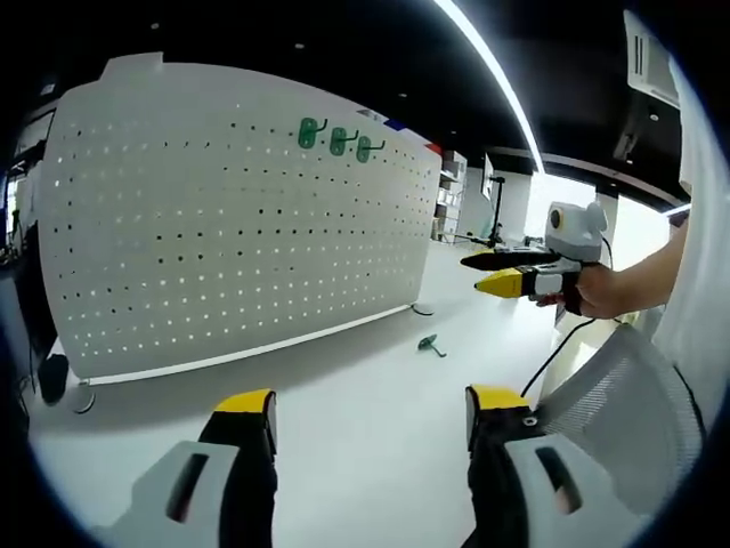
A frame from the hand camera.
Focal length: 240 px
farther from camera: the loose green hook @ x=430, y=344 or the tabletop @ x=365, y=401? Return JSON.

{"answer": "loose green hook"}

If I'm looking through this camera, how far away is the surface at x=213, y=137, in centimeters? Roughly is fine. Return JSON.

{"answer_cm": 19}

Distance of the surface at x=469, y=219 from the lens, in centimeters? Roughly is fine. Return JSON.

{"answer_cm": 481}

Please identify which of the surface at x=470, y=85 and the surface at x=394, y=475 is nearest the camera. Return JSON.

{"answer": "surface at x=394, y=475"}

The surface at x=510, y=138 — depth, in centimeters? Roughly is fine. Return JSON.

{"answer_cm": 344}

Farther one, the surface at x=453, y=201 or the surface at x=512, y=262? Return JSON.

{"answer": "surface at x=453, y=201"}

